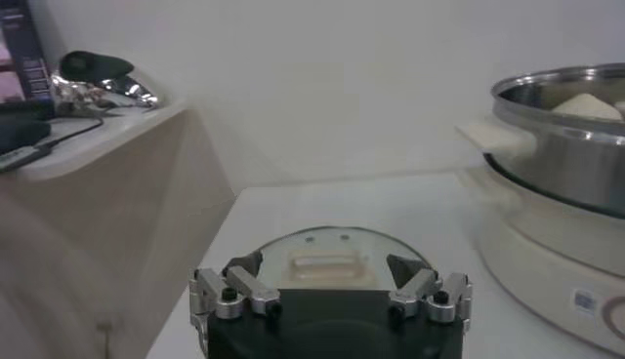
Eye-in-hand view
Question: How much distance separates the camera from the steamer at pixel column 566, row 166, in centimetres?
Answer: 25.9 cm from the camera.

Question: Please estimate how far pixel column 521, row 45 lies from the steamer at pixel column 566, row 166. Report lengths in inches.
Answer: Estimated: 15.8 in.

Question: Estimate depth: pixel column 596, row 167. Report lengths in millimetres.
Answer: About 242 mm from the camera.

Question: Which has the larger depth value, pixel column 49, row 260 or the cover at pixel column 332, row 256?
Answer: Pixel column 49, row 260 lies farther out.

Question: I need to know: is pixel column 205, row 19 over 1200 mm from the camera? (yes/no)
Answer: No

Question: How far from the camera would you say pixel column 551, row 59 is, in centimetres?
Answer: That's 55.9 cm.

